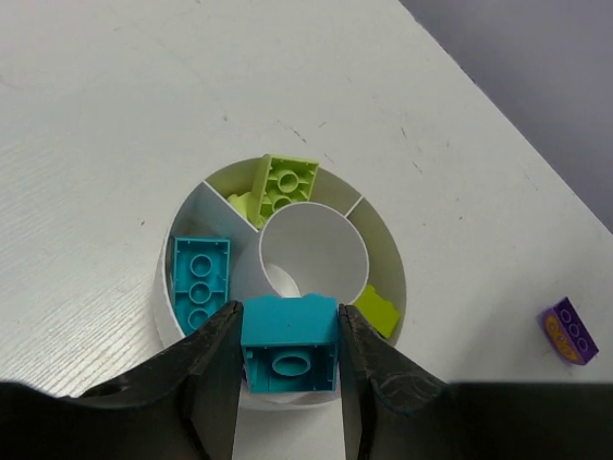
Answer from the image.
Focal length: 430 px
Is the purple brick near (566, 331) more than 0.07m in width?
=> no
how long is the purple brick near (566, 331) actually, not in the image
Use m.
=> 0.062m
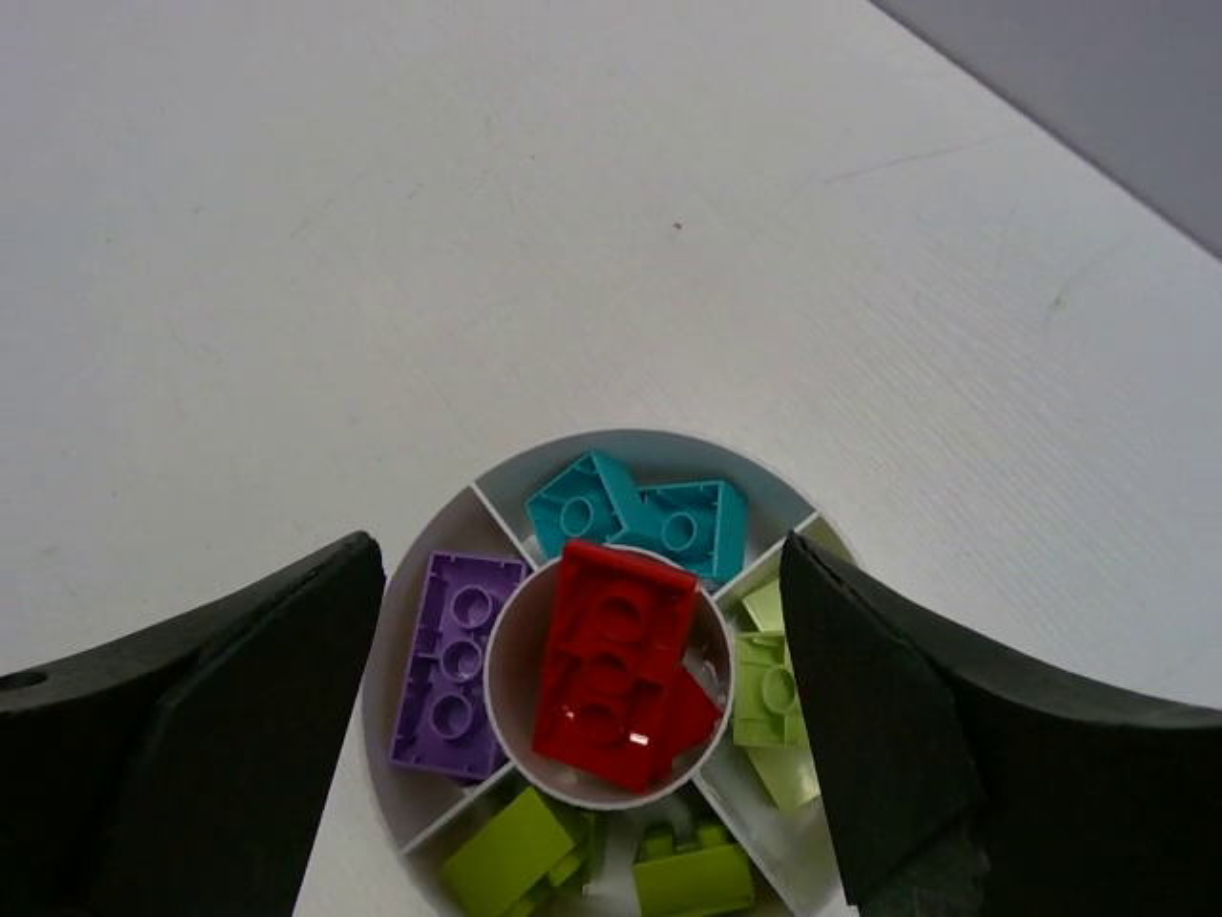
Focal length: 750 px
Is the red lego near (625, 606) more than 0.07m in width?
=> no
how long is the red lego near (625, 606) actually, not in the image
Use m.
=> 0.054m
